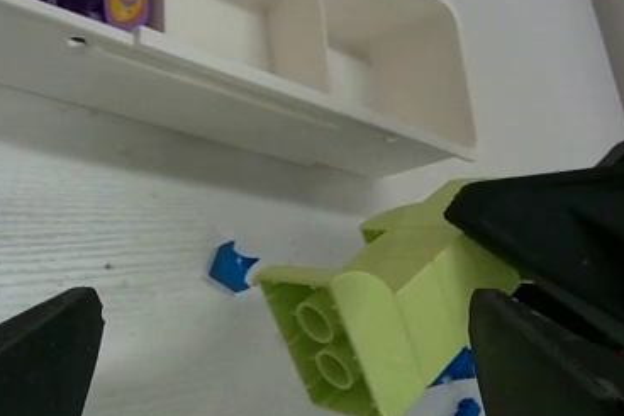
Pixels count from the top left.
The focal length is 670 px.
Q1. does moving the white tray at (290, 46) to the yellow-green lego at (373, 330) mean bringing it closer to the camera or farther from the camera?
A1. closer

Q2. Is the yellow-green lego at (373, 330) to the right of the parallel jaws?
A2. Yep

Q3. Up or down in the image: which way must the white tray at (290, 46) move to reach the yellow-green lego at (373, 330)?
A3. down

